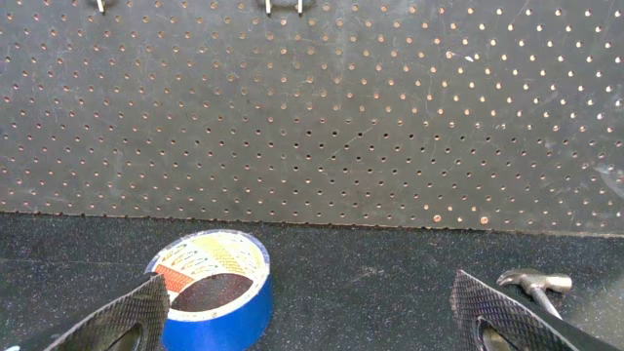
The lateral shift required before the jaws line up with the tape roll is 91 mm to the left.
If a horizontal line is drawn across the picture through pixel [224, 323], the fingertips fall above it.
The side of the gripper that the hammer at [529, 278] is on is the right.
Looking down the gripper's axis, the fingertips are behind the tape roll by 142 mm.
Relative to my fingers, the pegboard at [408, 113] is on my right.
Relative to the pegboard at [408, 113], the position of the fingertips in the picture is lower.
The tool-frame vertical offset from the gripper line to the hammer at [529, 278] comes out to 132 mm down.
